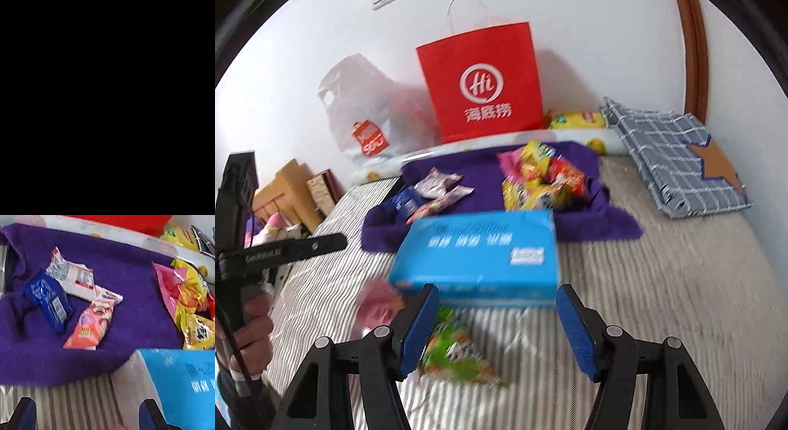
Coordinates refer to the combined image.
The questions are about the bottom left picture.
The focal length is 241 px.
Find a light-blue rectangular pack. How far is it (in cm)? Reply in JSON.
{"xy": [200, 389], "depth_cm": 19.1}
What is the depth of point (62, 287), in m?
0.253
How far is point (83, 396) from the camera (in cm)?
22.0
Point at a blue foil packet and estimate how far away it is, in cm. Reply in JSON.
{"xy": [50, 304], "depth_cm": 23.5}
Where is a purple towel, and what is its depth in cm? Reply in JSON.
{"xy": [44, 357], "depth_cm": 18.8}
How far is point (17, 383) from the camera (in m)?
0.200
